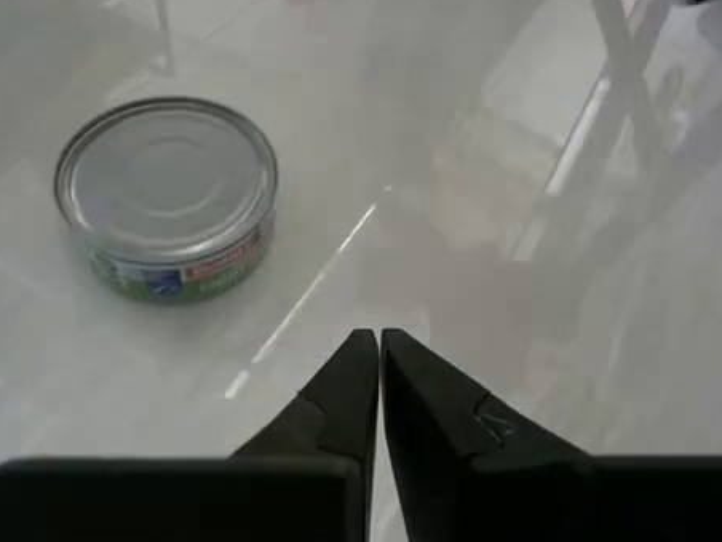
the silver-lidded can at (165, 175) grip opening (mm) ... 78
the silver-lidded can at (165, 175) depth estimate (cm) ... 20
